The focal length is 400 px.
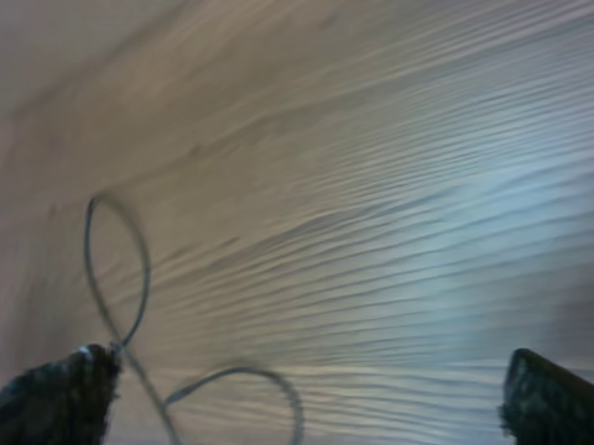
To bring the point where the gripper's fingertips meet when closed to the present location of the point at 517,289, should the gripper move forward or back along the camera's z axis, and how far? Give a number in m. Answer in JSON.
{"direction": "forward", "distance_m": 0.157}

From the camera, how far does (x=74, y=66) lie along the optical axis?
523 millimetres

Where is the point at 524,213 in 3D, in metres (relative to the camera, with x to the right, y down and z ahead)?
(0.147, -0.006, 0.251)

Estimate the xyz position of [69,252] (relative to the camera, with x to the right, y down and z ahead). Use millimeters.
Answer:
(-290, 39, 525)

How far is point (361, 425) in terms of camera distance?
306mm

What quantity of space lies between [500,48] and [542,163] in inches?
3.30

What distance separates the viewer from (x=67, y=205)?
533 millimetres

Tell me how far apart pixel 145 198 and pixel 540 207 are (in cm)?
38.0

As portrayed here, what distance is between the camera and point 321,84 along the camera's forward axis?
0.336 m

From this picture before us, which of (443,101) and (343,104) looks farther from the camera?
(343,104)

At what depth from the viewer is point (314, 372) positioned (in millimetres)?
329

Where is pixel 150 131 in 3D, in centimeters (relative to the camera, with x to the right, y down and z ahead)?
(-16.1, -10.1, 45.0)

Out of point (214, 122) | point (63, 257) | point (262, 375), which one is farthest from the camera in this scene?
point (63, 257)

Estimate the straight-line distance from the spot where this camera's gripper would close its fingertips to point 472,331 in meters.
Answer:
0.209

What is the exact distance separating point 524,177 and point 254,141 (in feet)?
0.739

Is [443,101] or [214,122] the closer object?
[443,101]

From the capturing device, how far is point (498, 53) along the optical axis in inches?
10.35

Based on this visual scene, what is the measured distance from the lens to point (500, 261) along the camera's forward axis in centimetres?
25.8

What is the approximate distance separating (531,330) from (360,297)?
11.8 centimetres

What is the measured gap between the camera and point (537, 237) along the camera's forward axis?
246mm

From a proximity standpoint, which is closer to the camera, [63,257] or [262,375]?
[262,375]

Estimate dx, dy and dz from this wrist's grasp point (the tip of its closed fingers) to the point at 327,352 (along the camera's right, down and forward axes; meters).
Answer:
(0.020, 0.071, 0.228)

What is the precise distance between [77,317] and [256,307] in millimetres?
284

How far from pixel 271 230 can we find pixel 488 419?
217 mm

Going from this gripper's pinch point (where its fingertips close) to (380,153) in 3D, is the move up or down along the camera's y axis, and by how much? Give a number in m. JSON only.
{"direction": "up", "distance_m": 0.087}

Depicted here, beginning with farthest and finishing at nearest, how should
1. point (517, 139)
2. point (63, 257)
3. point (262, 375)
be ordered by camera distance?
point (63, 257) > point (262, 375) > point (517, 139)

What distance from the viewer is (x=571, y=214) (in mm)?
237
